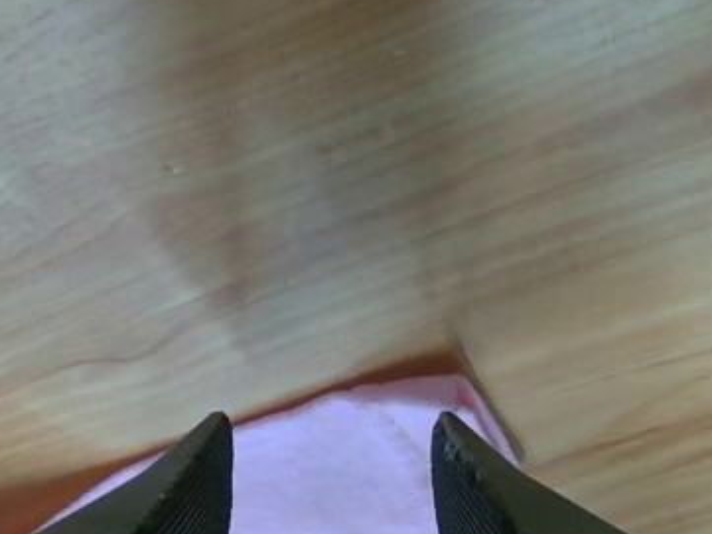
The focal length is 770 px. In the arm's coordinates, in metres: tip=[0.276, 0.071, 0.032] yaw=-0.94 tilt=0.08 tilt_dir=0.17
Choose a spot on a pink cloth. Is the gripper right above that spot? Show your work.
Pink cloth: pixel (332, 533)
Going straight down, the gripper lands at: (330, 364)
Error right in the image ~ -0.001 m
Error up in the image ~ -0.060 m
Image right, in the arm's axes = (cos(yaw), sin(yaw)) = (cos(-0.94), sin(-0.94)) = (0.590, -0.808)
Image up, in the arm's axes = (-sin(yaw), cos(yaw)) = (0.808, 0.590)
Move = error right * image right + error up * image up = -0.001 * (0.590, -0.808) + (-0.060) * (0.808, 0.590) = (-0.049, -0.035) m
Goal = tip + move = (0.276, 0.071) + (-0.049, -0.035) = (0.227, 0.036) m
Length of the move = sqrt((-0.049)**2 + (-0.035)**2) = 0.060 m
Lined up (within 0.02 m)? 0.060 >= 0.02, so no
